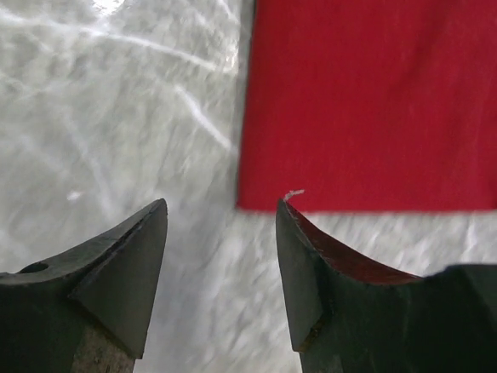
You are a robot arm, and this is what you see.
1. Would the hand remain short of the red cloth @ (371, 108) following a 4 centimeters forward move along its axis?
Yes
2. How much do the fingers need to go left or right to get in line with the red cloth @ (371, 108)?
Right: 8.5 centimeters
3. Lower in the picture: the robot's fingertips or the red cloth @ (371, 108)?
The robot's fingertips
